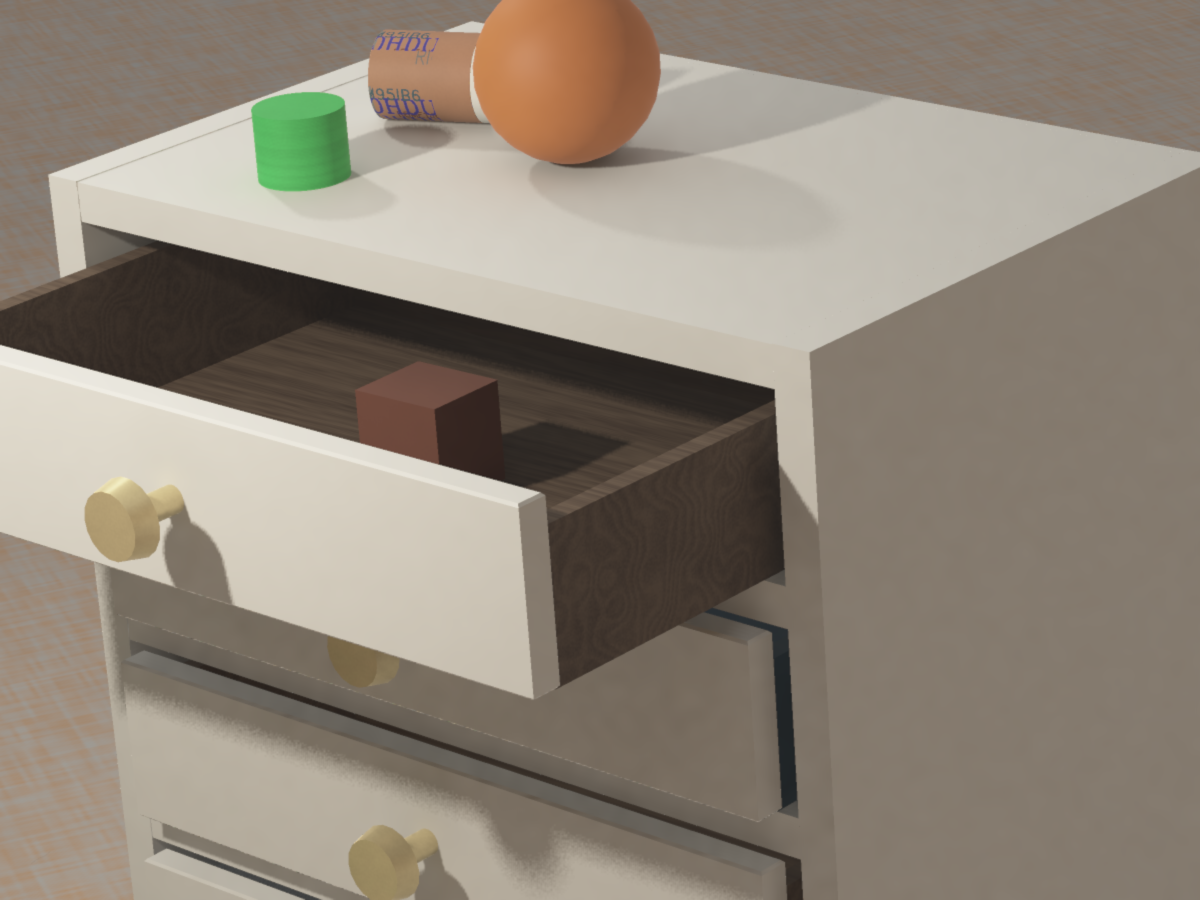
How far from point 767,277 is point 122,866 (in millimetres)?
701

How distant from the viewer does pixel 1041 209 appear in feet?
4.883

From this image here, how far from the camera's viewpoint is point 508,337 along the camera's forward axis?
1.635 meters

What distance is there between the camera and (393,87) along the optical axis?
1615 mm

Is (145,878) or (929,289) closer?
(929,289)

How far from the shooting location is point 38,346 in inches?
61.71

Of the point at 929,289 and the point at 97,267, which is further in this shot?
the point at 97,267

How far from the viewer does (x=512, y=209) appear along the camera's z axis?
1527 mm

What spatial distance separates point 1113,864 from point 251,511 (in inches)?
14.10

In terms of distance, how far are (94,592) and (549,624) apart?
103.7cm

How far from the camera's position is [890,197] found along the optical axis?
1.511m

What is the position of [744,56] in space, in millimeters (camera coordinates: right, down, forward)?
(105, -286, 3200)

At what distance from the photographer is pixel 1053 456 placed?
1.485 metres

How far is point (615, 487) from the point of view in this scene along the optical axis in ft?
4.449

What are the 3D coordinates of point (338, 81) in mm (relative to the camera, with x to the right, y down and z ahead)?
(-100, -141, 1685)

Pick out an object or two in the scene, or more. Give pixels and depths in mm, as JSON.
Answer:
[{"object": "ball", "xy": [566, 76], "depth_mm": 1530}, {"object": "block", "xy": [435, 418], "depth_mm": 1474}]

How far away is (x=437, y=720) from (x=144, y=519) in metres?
0.187

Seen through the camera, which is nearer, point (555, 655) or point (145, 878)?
point (555, 655)
